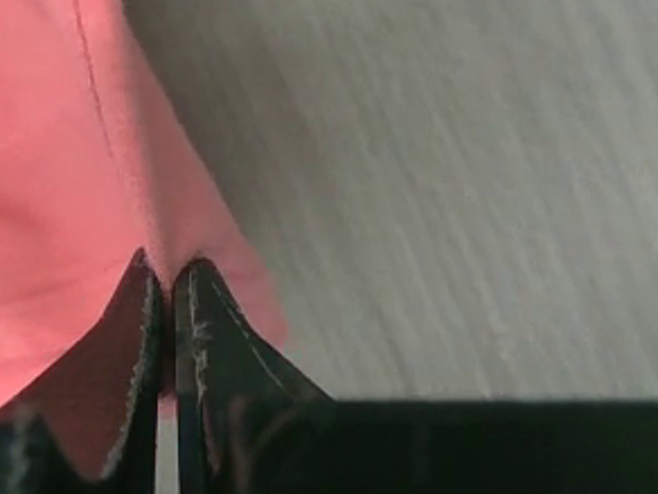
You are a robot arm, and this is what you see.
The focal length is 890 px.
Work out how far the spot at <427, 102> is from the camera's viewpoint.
26.3cm.
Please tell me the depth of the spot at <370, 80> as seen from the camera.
26.4cm.
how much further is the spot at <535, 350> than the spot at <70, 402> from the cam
19.9cm.
